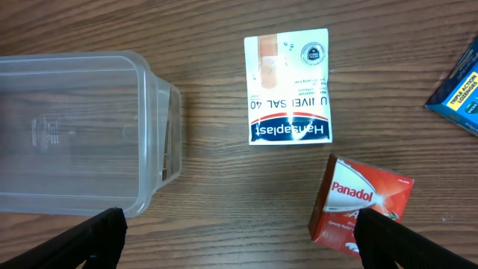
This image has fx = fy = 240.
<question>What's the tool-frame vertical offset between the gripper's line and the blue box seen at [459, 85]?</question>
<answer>Up 2.2 centimeters.</answer>
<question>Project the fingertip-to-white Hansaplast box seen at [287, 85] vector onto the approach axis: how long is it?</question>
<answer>Roughly 15.6 centimeters.</answer>
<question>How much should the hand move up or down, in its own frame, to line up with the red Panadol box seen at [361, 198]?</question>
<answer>Down 7.9 centimeters.</answer>
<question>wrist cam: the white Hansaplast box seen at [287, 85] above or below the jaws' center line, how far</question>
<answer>Up 1.7 centimeters.</answer>
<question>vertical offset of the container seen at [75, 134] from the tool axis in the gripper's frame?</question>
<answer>Down 6.0 centimeters.</answer>
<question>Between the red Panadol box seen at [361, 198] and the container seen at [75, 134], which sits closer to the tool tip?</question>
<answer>The red Panadol box.</answer>
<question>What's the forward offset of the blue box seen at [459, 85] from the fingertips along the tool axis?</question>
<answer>Roughly 13.9 centimeters.</answer>
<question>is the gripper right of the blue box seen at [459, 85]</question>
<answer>No.</answer>
